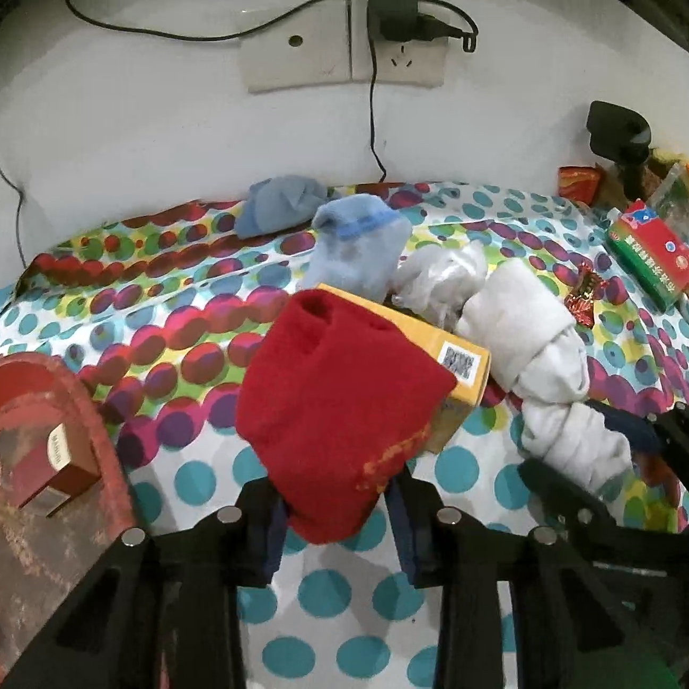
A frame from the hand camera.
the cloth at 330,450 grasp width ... 0.05 meters
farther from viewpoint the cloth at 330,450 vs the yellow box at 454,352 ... The yellow box
